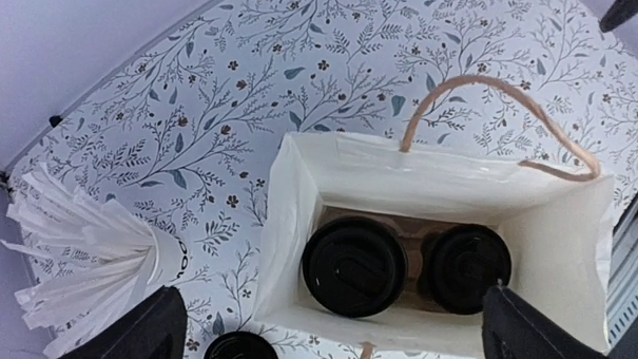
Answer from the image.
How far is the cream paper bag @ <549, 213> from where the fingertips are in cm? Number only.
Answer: 24.1
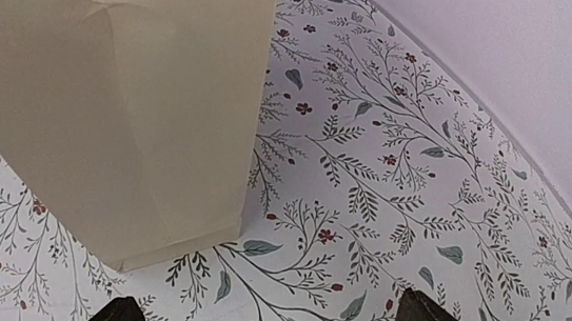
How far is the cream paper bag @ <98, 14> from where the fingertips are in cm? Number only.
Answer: 9.9
